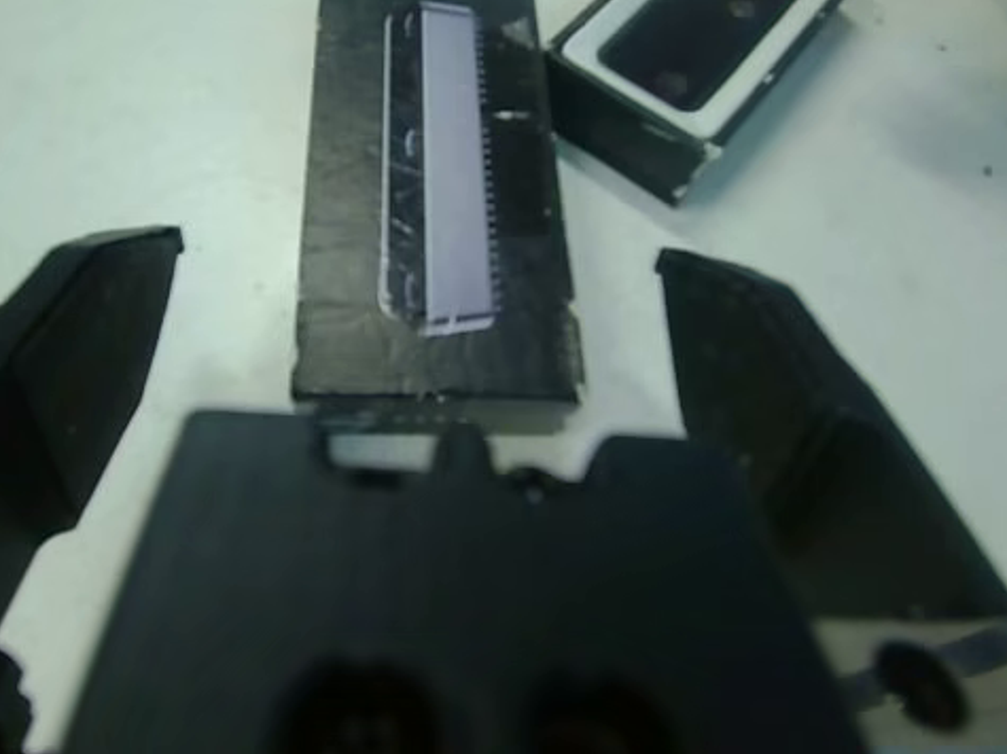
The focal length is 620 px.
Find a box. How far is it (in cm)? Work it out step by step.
Location: (437, 320)
Edge pixels: (306, 196), (560, 207)
Span in the image = sqrt((560 - 306)^2 + (207 - 196)^2) = 254 px
True span ≈ 5.2 cm
Distance from the camera = focal length * true span / span in the image = 620 * 5.2 / 254 = 12.7 cm
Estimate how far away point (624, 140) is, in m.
0.158
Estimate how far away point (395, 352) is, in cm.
11.3
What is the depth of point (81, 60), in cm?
17.1
